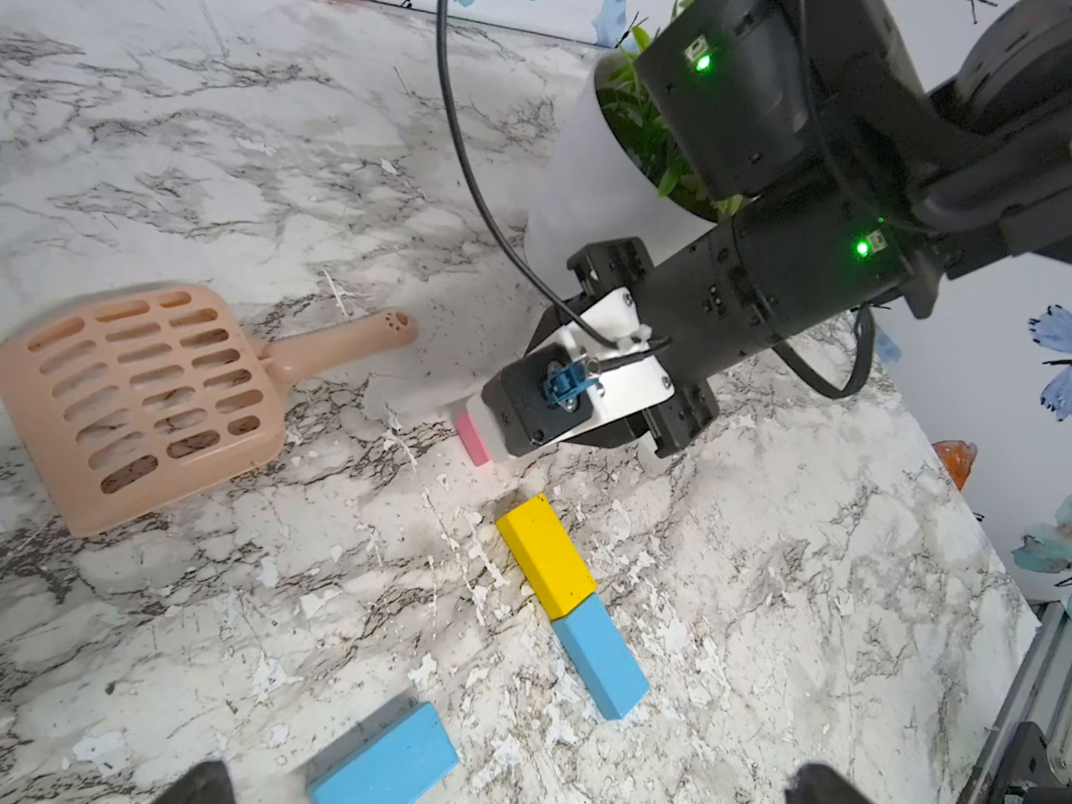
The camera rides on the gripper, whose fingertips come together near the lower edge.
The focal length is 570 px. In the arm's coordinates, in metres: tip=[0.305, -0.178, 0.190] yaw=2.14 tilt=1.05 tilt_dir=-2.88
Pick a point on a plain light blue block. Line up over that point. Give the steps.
Plain light blue block: pixel (383, 779)
Going straight down, the gripper lands at: (312, 791)
Gap right in the image ≈ 0.028 m
Gap up in the image ≈ 0.005 m
Image right, in the arm's axes = (cos(yaw), sin(yaw)) = (cos(2.14), sin(2.14)) = (-0.539, 0.842)
Image up, in the arm's axes = (-sin(yaw), cos(yaw)) = (-0.842, -0.539)
Move = gap right × image right + gap up × image up = 0.028 × (-0.539, 0.842) + 0.005 × (-0.842, -0.539) = (-0.019, 0.021) m
New position = tip + move = (0.305, -0.178) + (-0.019, 0.021) = (0.286, -0.157) m
Length of the move = √((-0.019)² + 0.021²) = 0.028 m
Lined up before moving (within 0.02 m)? 0.028 ≥ 0.02, so no
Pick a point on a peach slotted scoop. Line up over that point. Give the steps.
Peach slotted scoop: pixel (140, 391)
Going straight down, the gripper lands at: (312, 791)
Gap right in the image ≈ -0.096 m
Gap up in the image ≈ 0.138 m
Image right, in the arm's axes = (cos(yaw), sin(yaw)) = (cos(2.14), sin(2.14)) = (-0.539, 0.842)
Image up, in the arm's axes = (-sin(yaw), cos(yaw)) = (-0.842, -0.539)
Move = gap right × image right + gap up × image up = -0.096 × (-0.539, 0.842) + 0.138 × (-0.842, -0.539) = (-0.064, -0.155) m
New position = tip + move = (0.305, -0.178) + (-0.064, -0.155) = (0.241, -0.333) m
Length of the move = √((-0.064)² + (-0.155)²) = 0.168 m
Lined up before moving (within 0.02 m)? 0.168 ≥ 0.02, so no
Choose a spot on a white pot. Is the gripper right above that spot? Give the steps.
White pot: pixel (597, 201)
Going straight down, the gripper lands at: (312, 791)
Gap right in the image ≈ 0.105 m
Gap up in the image ≈ 0.292 m
Image right, in the arm's axes = (cos(yaw), sin(yaw)) = (cos(2.14), sin(2.14)) = (-0.539, 0.842)
Image up, in the arm's axes = (-sin(yaw), cos(yaw)) = (-0.842, -0.539)
Move = gap right × image right + gap up × image up = 0.105 × (-0.539, 0.842) + 0.292 × (-0.842, -0.539) = (-0.302, -0.069) m
New position = tip + move = (0.305, -0.178) + (-0.302, -0.069) = (0.003, -0.247) m
Length of the move = √((-0.302)² + (-0.069)²) = 0.310 m
Lined up (within 0.02 m)? 0.310 ≥ 0.02, so no
